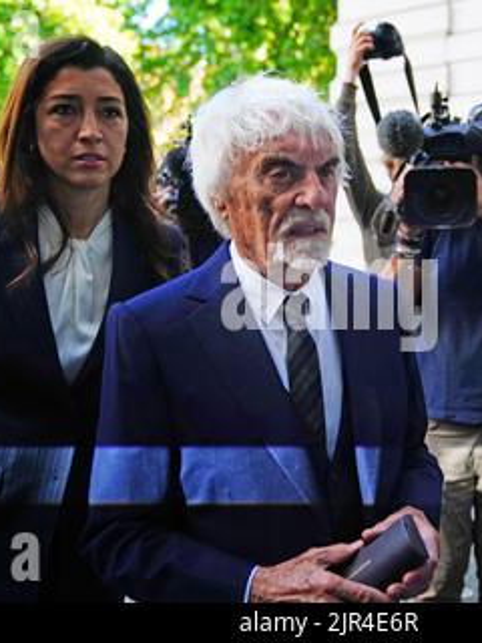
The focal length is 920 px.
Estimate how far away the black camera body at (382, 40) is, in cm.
298.4
